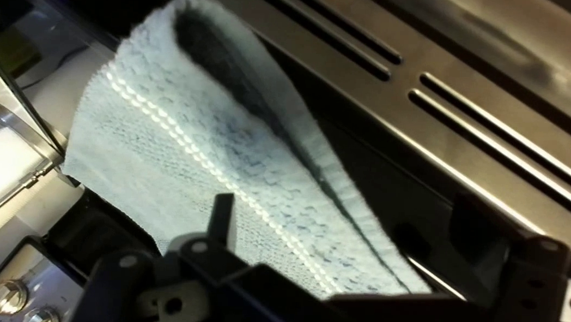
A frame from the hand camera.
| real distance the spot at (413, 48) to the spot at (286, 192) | 11.1 cm |
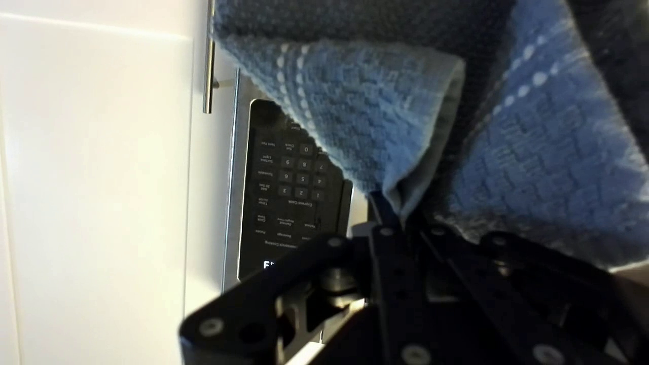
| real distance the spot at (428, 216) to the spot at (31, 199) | 67.7 cm |
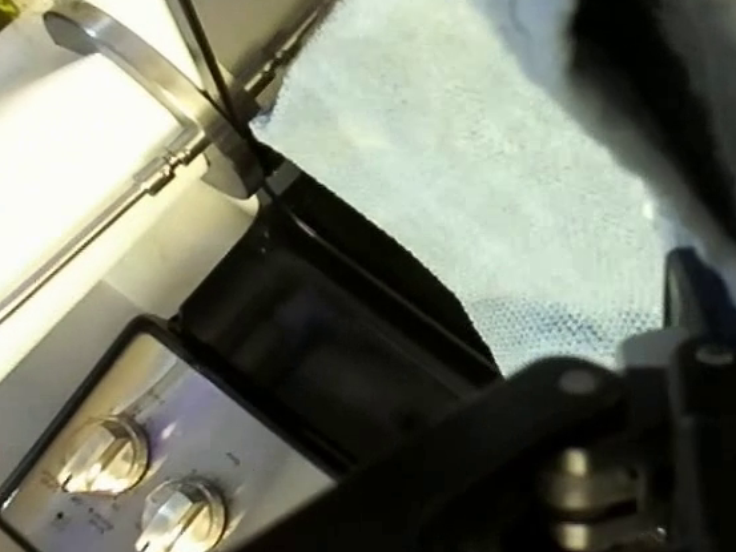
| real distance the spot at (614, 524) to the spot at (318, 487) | 55.5 cm |
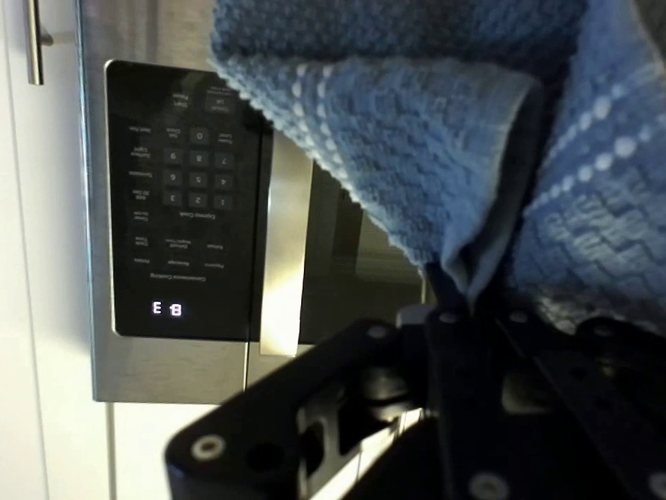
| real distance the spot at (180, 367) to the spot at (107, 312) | 9.0 cm |
